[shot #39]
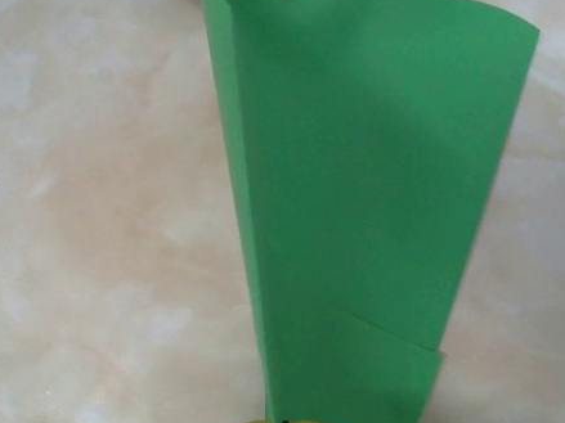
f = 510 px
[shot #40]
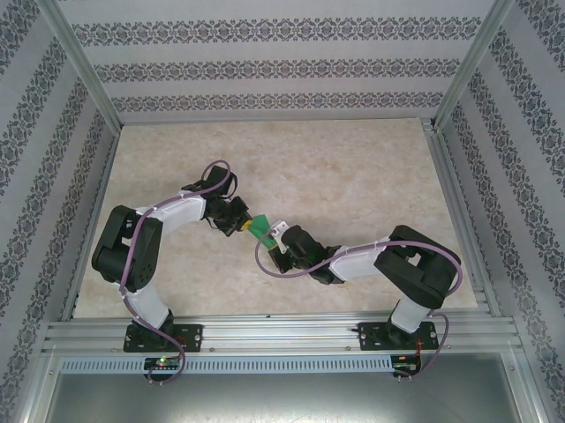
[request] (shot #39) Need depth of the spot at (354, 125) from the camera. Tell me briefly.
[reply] Approximately 0.134 meters.
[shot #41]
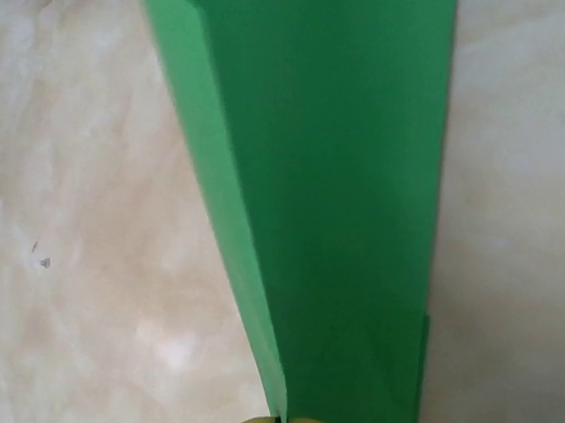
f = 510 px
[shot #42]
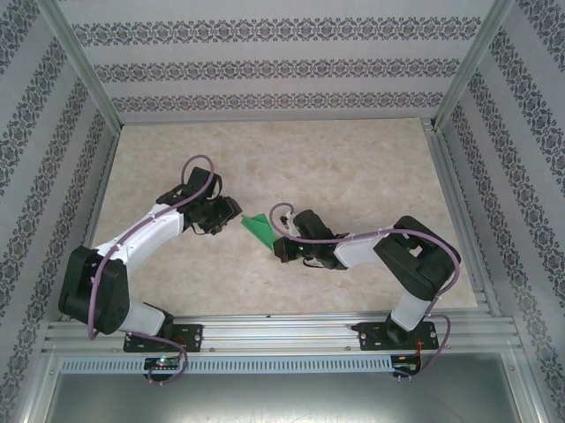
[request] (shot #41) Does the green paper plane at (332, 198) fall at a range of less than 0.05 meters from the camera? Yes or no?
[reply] No.
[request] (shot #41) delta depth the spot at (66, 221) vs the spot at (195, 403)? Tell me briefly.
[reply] by 0.048 meters
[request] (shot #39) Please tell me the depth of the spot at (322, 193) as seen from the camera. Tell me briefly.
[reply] Looks like 0.127 meters.
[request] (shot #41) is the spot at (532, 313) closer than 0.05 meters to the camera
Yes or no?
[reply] No.
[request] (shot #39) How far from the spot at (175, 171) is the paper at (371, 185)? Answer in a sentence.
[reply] It's about 0.052 meters.
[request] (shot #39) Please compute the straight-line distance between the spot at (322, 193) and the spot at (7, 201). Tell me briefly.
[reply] About 0.087 meters apart.
